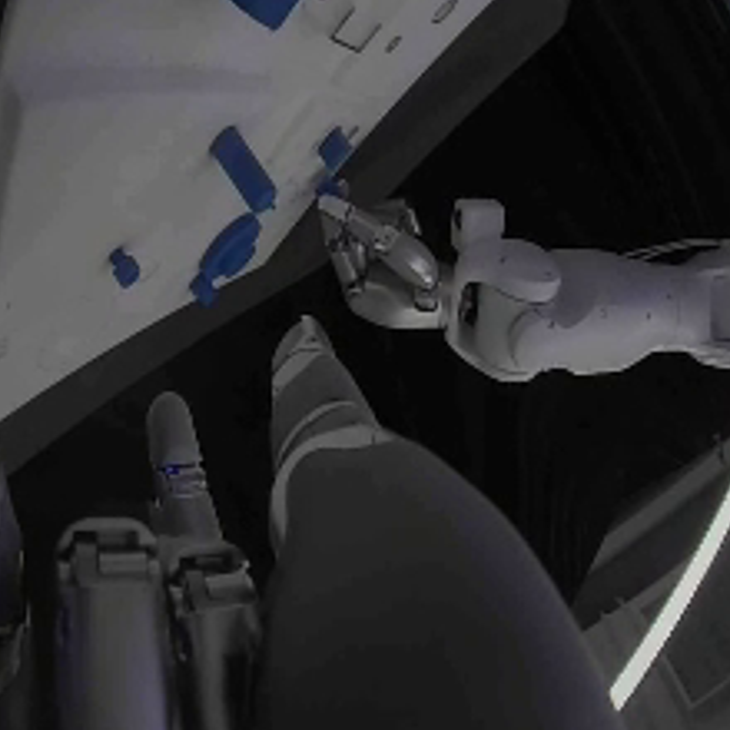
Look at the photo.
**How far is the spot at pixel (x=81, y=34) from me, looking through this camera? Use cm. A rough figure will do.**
Its depth is about 12 centimeters.

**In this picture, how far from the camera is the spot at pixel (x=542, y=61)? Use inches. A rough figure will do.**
The depth is 46 inches.

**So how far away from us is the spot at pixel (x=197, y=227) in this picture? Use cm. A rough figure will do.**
I'd say 30 centimeters.

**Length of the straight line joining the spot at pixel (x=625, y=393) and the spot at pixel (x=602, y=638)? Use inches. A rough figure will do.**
The distance is about 63 inches.

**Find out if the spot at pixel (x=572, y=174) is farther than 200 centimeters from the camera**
no

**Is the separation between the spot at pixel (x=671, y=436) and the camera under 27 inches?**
no

